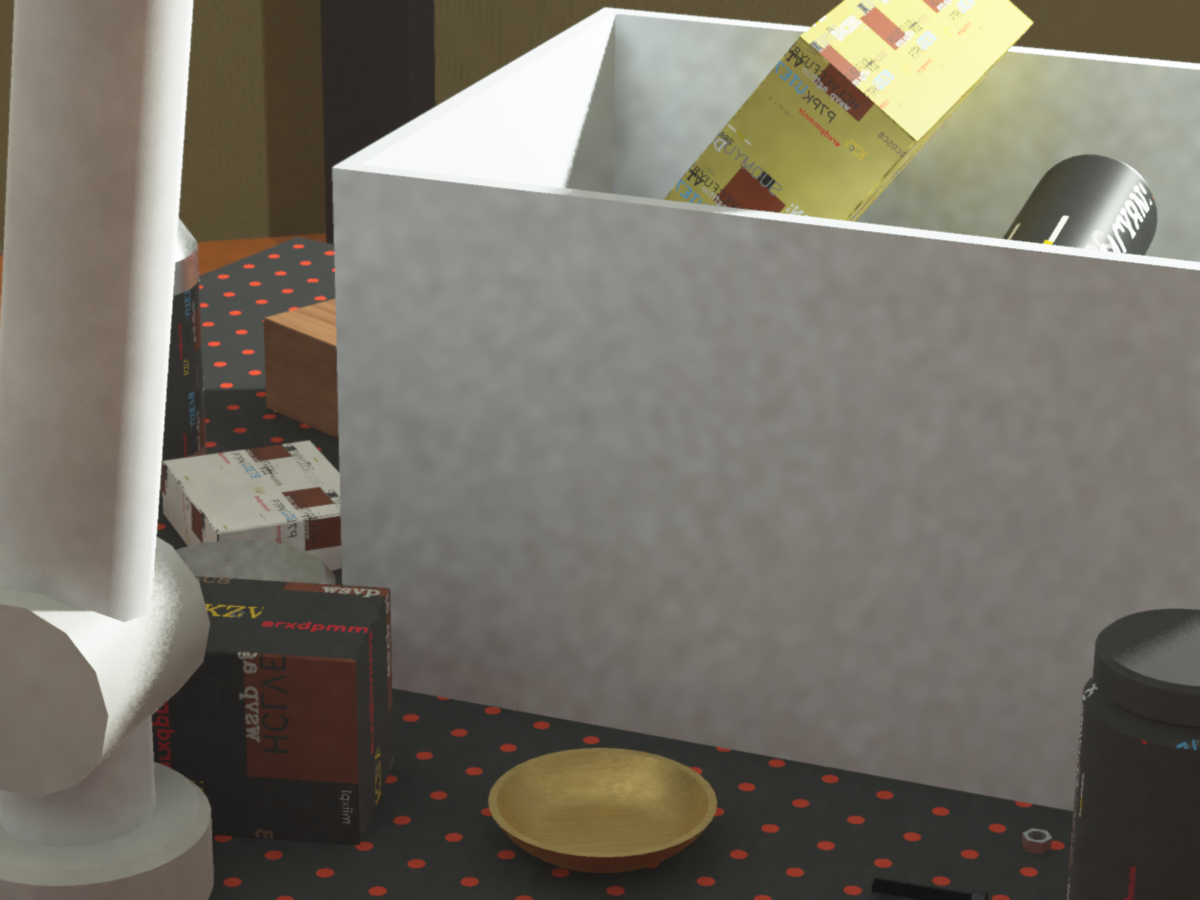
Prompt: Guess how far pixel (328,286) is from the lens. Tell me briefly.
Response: About 169.8cm from the camera.

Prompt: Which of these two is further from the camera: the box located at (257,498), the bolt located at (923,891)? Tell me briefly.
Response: Looks like the box.

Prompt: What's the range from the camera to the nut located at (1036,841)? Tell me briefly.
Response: About 108.2cm from the camera.

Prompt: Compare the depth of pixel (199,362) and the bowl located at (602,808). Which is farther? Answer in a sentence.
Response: Pixel (199,362) is further.

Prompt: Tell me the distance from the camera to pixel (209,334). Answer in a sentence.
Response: The camera is 161.8cm from pixel (209,334).

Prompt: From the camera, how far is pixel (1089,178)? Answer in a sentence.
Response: Pixel (1089,178) sits about 118.8cm away.

